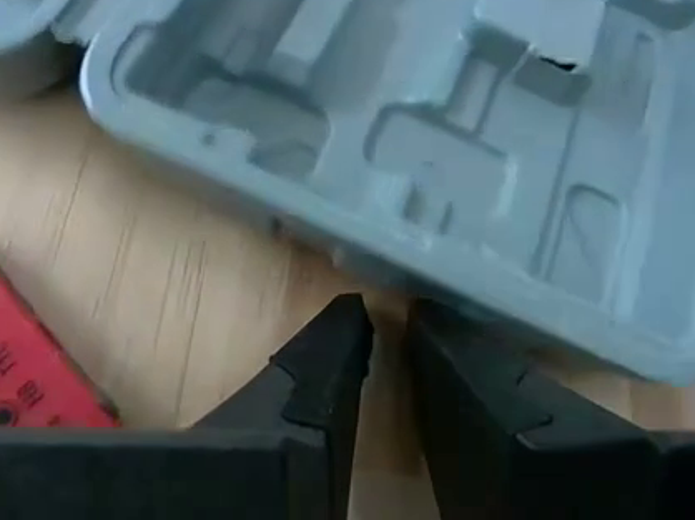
**Question:** Tell me the sideways offset of the red bit holder at 5,379 relative to the end effector. Measure in meters. Roughly is fine. Number only. Count right as positive.
**Answer:** -0.06

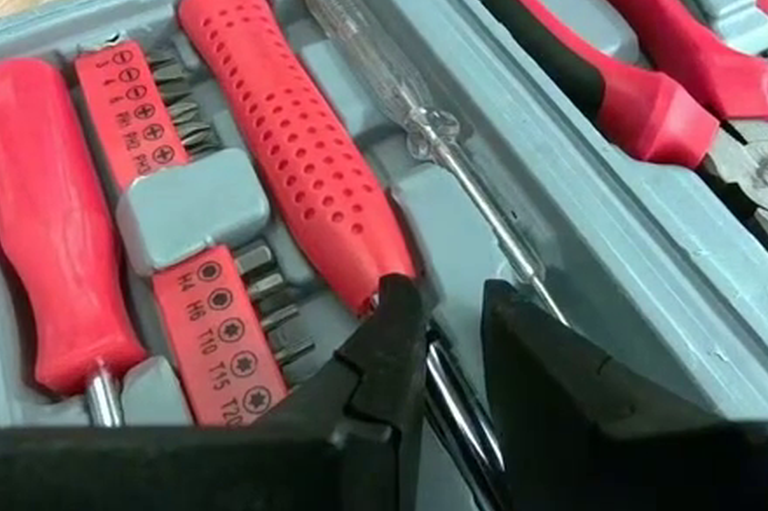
**Question:** Tell me the sideways offset of the screwdriver at 42,180 relative to the end effector. Measure in meters. Roughly is fine. Number only. Use signs: + is right.
**Answer:** -0.08

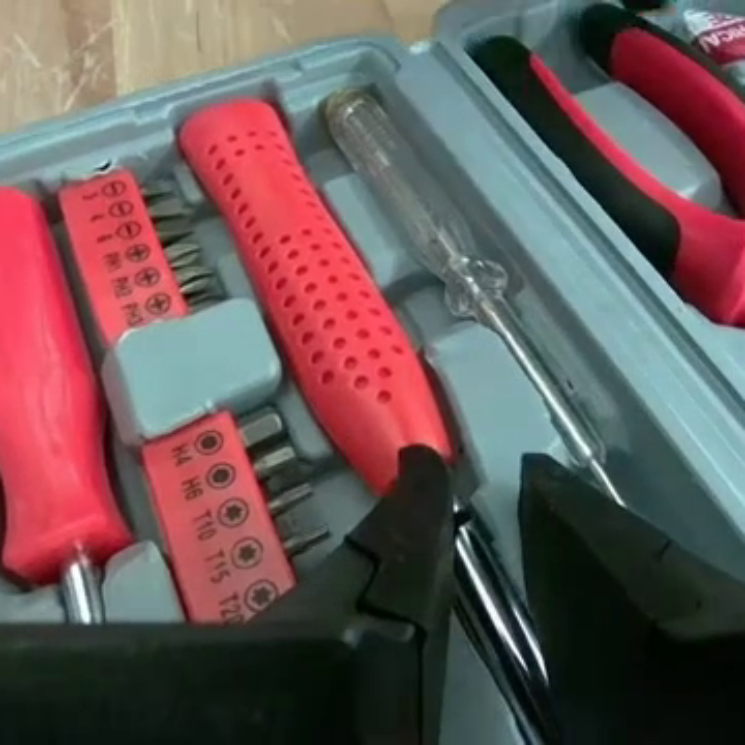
**Question:** Tell me the sideways offset of the screwdriver at 25,373 relative to the end effector. Measure in meters. Roughly is fine. Number only. Positive means right.
**Answer:** -0.08

